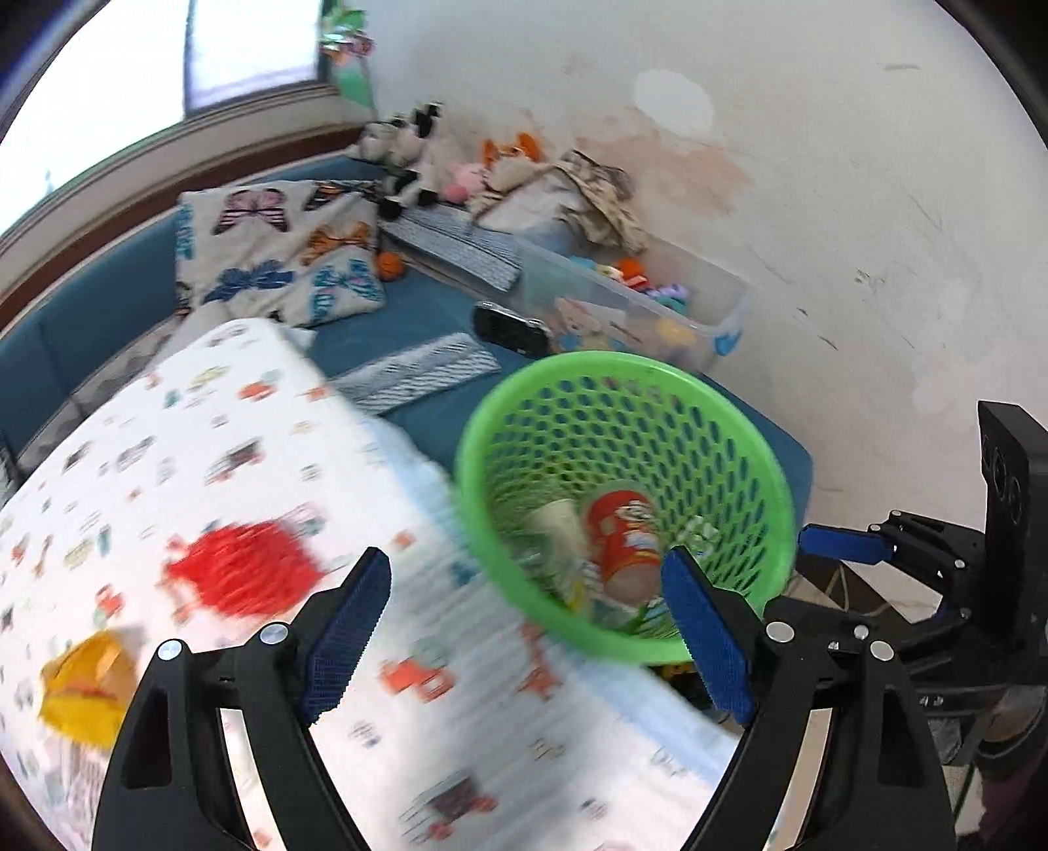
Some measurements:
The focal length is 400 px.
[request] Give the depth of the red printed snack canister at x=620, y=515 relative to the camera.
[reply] Approximately 15.3 inches
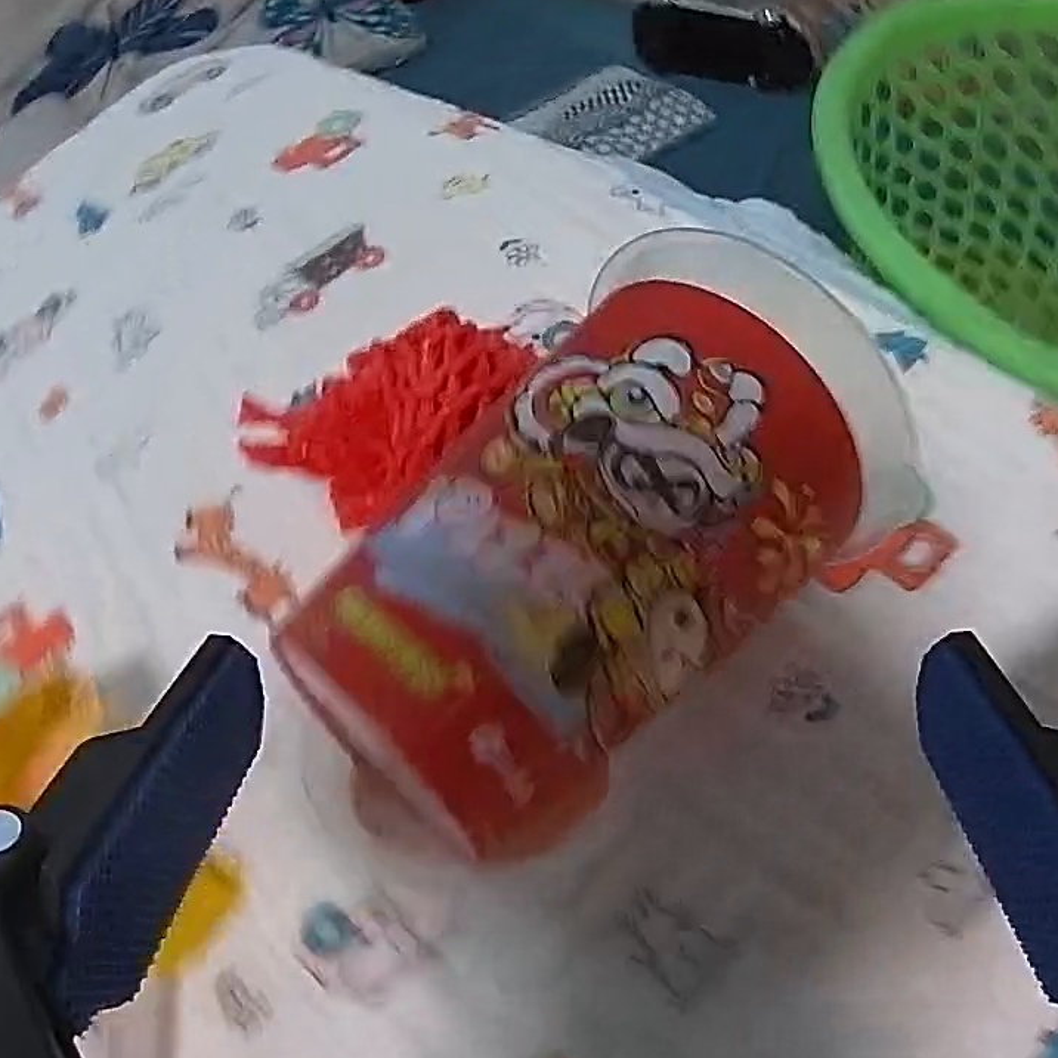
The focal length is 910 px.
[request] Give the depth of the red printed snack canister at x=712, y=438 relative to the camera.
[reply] Approximately 6.3 inches
